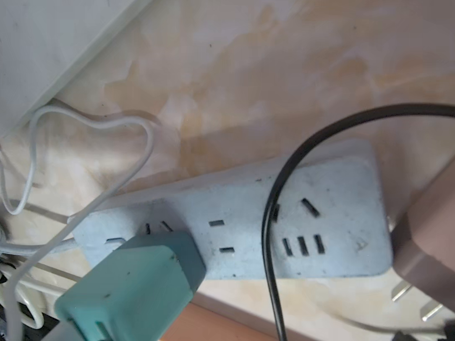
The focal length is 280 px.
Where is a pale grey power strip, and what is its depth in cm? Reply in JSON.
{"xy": [330, 229], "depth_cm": 10.5}
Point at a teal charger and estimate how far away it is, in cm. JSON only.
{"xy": [125, 302], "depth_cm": 10.0}
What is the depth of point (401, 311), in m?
0.137
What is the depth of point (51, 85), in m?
0.151
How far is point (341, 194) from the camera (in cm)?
9.9
